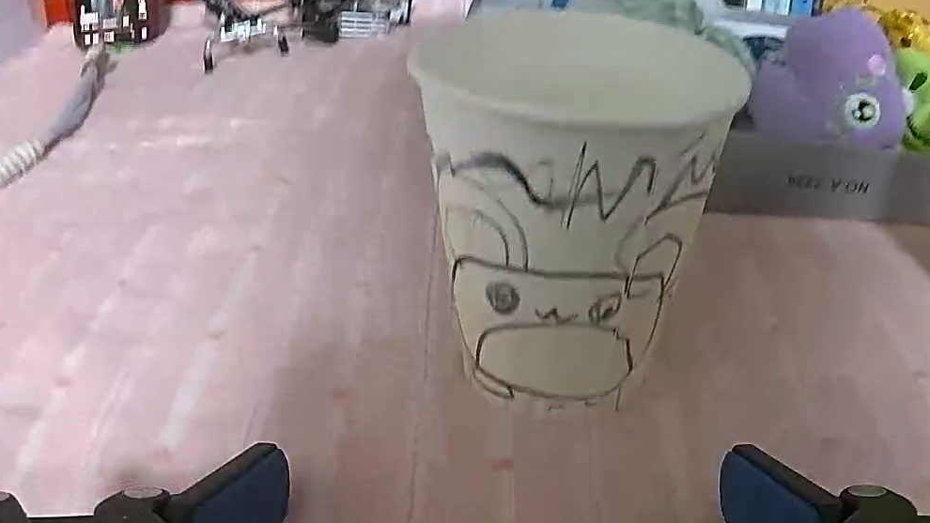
purple plush (x, y): (829, 80)
pixel of the grey box: (834, 178)
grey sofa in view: no
